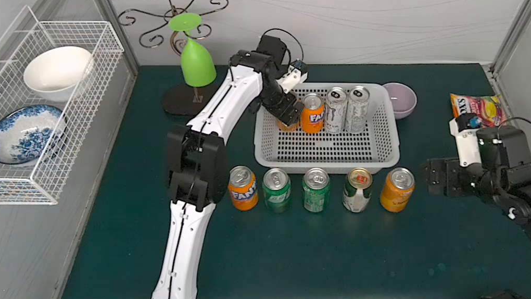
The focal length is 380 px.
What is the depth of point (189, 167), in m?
0.63
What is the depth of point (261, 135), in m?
0.96
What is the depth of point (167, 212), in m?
0.64
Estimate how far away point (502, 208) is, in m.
0.55
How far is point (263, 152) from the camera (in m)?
0.96
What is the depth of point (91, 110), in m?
0.71
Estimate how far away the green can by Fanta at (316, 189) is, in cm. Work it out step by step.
Endpoints: (316, 165), (316, 213)
Real size ≈ 11.7 cm
Size in the image = 213 − 165 = 48 px
Distance from the camera = focal length × real size / size in the image = 380 × 11.7 / 48 = 92.6 cm
